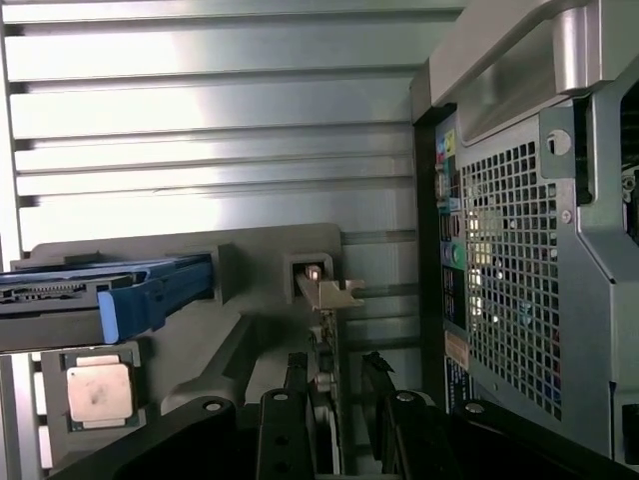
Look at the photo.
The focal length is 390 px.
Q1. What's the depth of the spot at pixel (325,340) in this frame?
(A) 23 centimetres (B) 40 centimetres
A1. (A) 23 centimetres

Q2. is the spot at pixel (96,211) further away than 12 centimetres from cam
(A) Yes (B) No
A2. (A) Yes

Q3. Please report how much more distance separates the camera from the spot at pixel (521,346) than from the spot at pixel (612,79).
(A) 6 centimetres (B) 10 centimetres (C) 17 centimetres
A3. (A) 6 centimetres

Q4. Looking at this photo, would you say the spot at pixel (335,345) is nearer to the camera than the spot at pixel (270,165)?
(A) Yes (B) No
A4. (A) Yes

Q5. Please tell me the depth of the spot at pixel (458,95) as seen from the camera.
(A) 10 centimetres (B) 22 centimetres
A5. (B) 22 centimetres

